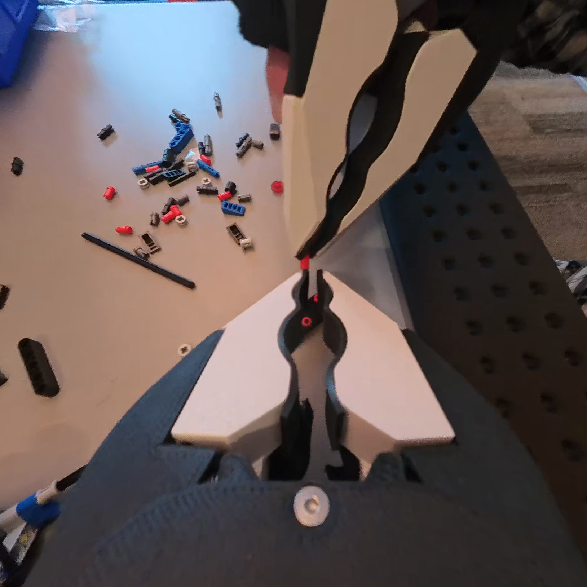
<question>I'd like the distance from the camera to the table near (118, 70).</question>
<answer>0.332 m</answer>
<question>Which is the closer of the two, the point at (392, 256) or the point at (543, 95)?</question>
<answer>the point at (392, 256)</answer>
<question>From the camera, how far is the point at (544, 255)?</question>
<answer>0.178 m</answer>
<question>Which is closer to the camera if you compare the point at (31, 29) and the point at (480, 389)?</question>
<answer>the point at (480, 389)</answer>
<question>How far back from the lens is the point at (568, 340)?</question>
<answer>0.150 m</answer>
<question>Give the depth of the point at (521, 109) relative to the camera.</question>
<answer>1.456 m</answer>
